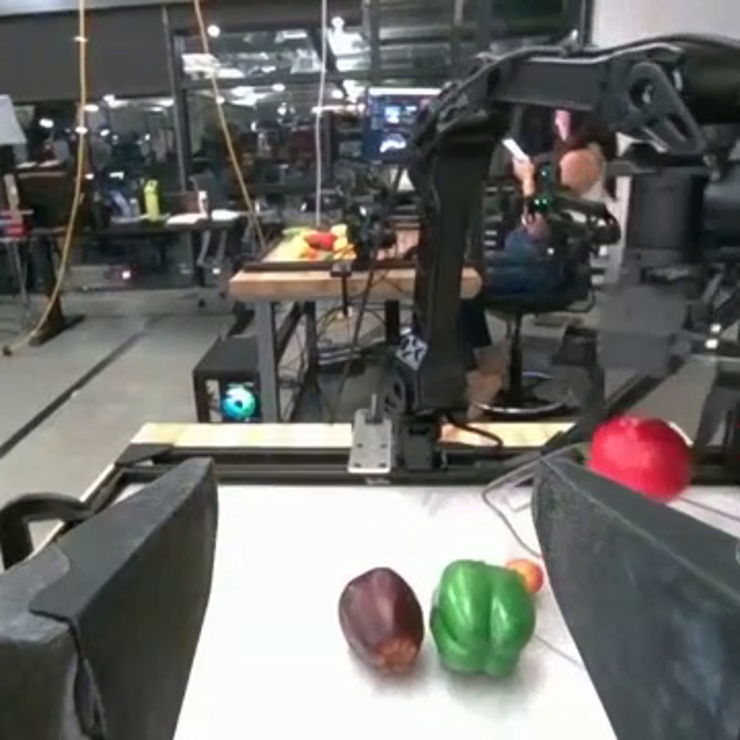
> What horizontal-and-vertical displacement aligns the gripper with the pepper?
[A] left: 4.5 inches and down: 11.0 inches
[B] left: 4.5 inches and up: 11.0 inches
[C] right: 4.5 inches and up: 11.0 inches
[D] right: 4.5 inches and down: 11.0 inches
[D] right: 4.5 inches and down: 11.0 inches
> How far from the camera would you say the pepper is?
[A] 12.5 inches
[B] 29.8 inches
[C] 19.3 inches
[C] 19.3 inches
